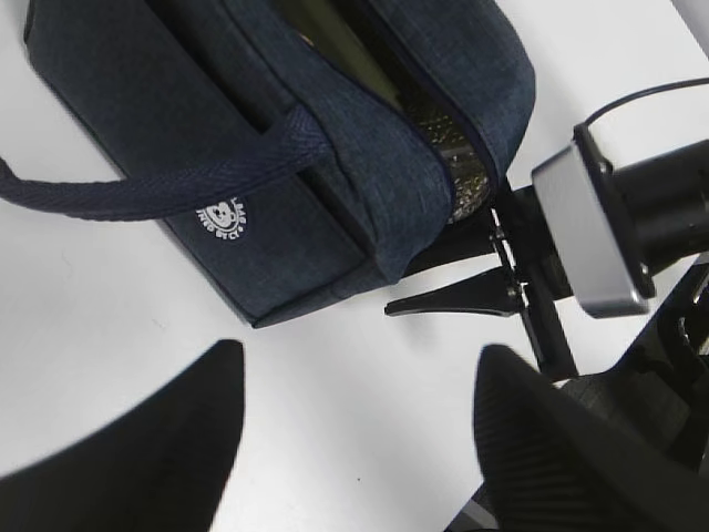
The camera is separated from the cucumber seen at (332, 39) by 12.0 inches.
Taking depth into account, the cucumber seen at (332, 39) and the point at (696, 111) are 19.3 inches apart.
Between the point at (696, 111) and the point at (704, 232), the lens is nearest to the point at (704, 232).
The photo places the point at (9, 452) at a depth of 12.0 inches.
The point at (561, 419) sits 3.4 inches from the camera.
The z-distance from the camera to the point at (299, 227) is 9.9 inches.
